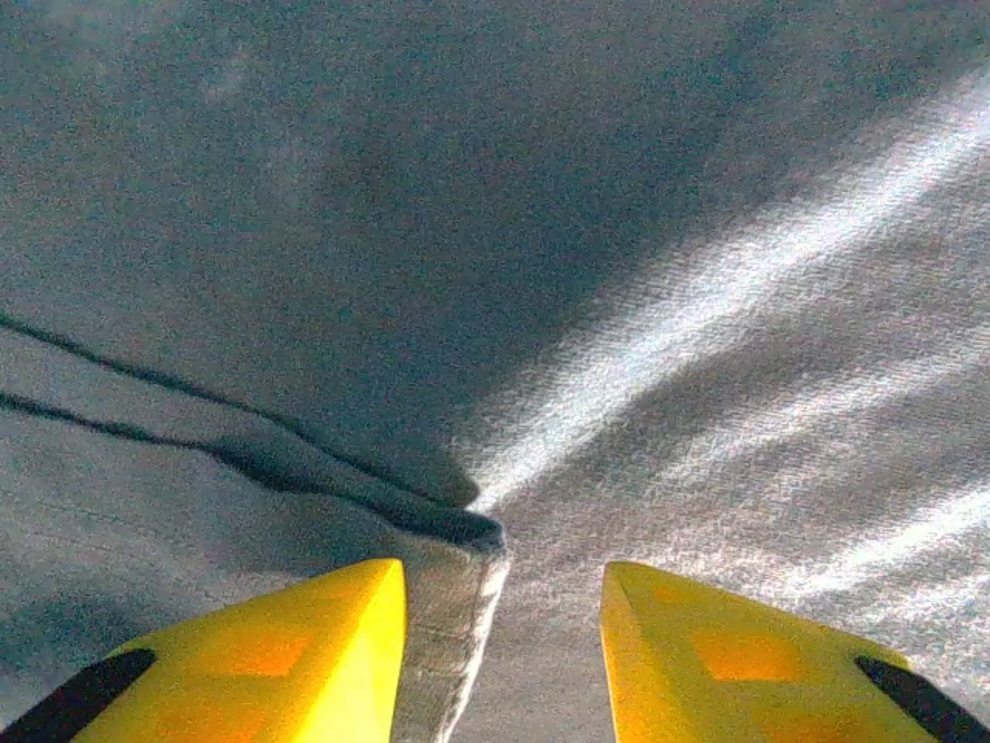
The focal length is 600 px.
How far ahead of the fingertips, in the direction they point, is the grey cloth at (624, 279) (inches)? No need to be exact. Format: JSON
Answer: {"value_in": 1}
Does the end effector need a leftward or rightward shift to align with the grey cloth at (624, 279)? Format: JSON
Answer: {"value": "right"}
